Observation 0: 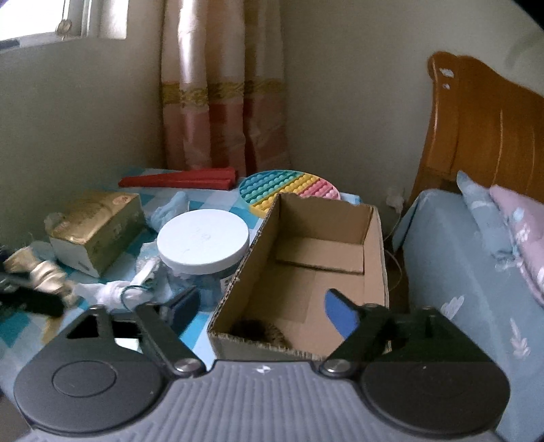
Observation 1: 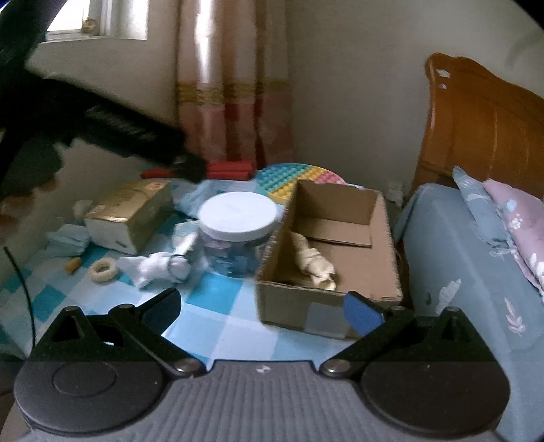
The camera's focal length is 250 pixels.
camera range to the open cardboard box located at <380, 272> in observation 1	10.7 inches
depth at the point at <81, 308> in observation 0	9.3 inches
